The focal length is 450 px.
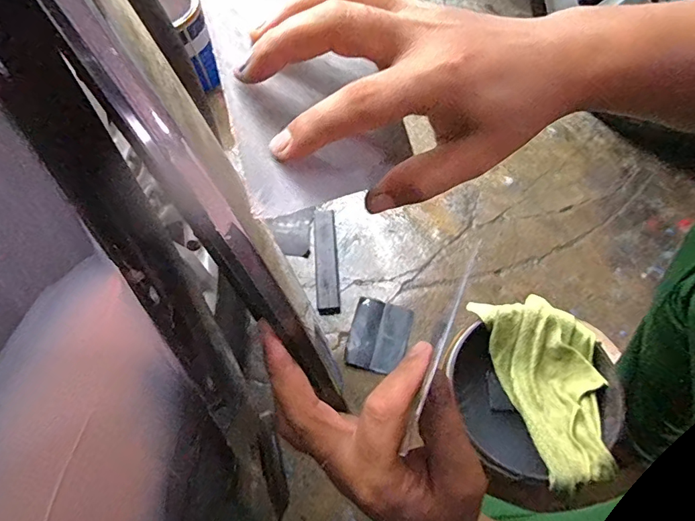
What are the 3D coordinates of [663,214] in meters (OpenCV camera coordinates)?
(0.678, -0.099, 0.972)

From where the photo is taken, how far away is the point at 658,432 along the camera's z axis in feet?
2.189

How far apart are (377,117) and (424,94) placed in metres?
0.023

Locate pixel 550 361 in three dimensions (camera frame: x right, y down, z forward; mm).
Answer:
(291, 146, 651)

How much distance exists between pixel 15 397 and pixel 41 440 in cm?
1.4

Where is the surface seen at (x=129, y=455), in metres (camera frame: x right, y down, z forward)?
(-0.074, 0.066, 0.154)

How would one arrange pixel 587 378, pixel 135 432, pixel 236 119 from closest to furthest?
pixel 135 432
pixel 236 119
pixel 587 378

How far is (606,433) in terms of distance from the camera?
613 mm

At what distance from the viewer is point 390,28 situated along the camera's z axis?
205 mm

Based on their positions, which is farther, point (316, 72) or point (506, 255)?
point (506, 255)

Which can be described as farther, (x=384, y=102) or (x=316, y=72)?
(x=316, y=72)

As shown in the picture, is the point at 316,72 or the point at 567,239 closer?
the point at 316,72

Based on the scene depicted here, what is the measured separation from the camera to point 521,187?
3.457ft

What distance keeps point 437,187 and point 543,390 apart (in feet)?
1.695

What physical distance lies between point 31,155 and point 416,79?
0.149m

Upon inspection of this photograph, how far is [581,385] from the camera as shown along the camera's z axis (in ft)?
2.095

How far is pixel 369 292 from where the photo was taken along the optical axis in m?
0.938

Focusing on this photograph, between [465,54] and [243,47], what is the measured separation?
0.363ft

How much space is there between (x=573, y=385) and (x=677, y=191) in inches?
25.48

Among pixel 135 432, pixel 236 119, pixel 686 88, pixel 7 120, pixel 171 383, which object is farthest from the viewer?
pixel 686 88

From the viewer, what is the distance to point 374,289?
0.943 meters

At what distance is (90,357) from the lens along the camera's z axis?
0.145m

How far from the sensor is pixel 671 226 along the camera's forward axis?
95.9 cm
